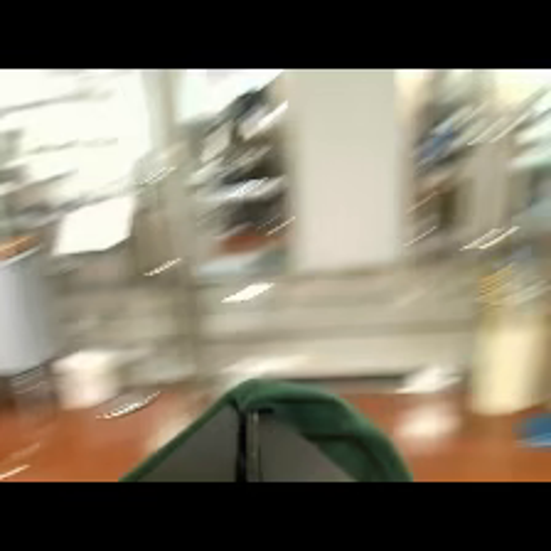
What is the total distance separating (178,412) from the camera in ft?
4.814

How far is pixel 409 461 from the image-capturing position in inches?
45.58

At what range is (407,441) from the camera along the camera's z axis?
121.9 centimetres

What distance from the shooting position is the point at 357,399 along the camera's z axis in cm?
139.2

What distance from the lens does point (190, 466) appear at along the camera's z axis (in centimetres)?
13.8

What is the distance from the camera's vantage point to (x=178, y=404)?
1503mm

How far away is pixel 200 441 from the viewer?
15.5cm

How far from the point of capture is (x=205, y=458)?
0.469 feet
